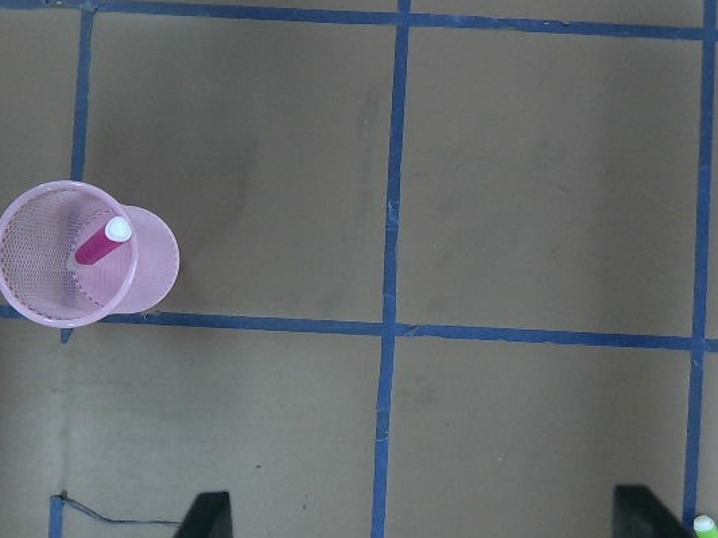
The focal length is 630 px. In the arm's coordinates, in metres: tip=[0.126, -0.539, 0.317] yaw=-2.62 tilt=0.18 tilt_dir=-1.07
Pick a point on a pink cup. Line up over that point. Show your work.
Pink cup: at (62, 293)
Where the gripper would land: (388, 382)
Offset right in the picture ≈ -0.230 m
Offset up in the picture ≈ 0.071 m
Picture right, in the arm's axes = (cos(yaw), sin(yaw)) = (cos(-2.62), sin(-2.62)) = (-0.867, -0.498)
Picture up, in the arm's axes = (-sin(yaw), cos(yaw)) = (0.498, -0.867)
Move = offset right × picture right + offset up × picture up = -0.230 × (-0.867, -0.498) + 0.071 × (0.498, -0.867) = (0.235, 0.053) m
New position = tip + move = (0.126, -0.539) + (0.235, 0.053) = (0.361, -0.486) m
Distance to move = √(0.235² + 0.053²) = 0.241 m
Already lined up (within 0.02 m)? 0.241 ≥ 0.02, so no
